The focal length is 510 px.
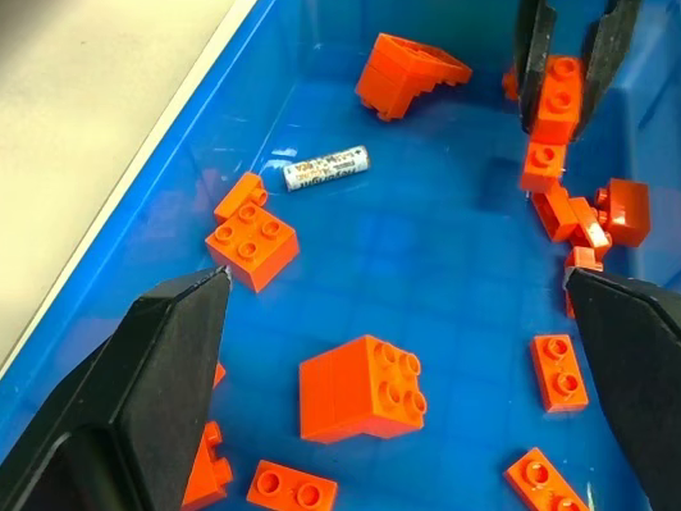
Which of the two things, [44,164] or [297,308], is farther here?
[44,164]

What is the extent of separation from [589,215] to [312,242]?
0.429ft

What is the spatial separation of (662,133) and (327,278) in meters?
0.18

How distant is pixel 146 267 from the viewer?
0.21m

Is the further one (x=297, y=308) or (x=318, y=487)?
(x=297, y=308)

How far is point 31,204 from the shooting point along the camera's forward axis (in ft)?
0.92

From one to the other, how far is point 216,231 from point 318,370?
0.267 ft

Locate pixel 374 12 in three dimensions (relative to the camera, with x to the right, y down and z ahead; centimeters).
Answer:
(2.1, -15.2, 31.4)

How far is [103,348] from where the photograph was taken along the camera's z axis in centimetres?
6.9

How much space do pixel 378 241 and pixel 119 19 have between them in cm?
28.3

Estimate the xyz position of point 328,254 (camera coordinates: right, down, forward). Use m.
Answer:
(-0.006, -0.001, 0.244)

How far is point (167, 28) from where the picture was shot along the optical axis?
0.37m

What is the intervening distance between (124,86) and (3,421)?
24.7 cm

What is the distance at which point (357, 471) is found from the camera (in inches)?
7.35

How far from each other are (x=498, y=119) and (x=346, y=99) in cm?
9.1

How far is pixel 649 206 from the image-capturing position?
0.23 metres

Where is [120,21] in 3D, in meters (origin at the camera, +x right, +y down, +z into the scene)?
(-0.163, -0.174, 0.379)

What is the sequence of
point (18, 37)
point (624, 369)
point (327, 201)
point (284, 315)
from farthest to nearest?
point (18, 37)
point (327, 201)
point (284, 315)
point (624, 369)

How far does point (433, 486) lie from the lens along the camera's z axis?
0.18 metres

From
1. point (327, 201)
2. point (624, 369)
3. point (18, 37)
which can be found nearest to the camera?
point (624, 369)

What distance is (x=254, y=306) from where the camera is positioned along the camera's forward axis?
0.23 metres

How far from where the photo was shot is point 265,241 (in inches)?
9.05

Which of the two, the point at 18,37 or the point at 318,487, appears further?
the point at 18,37
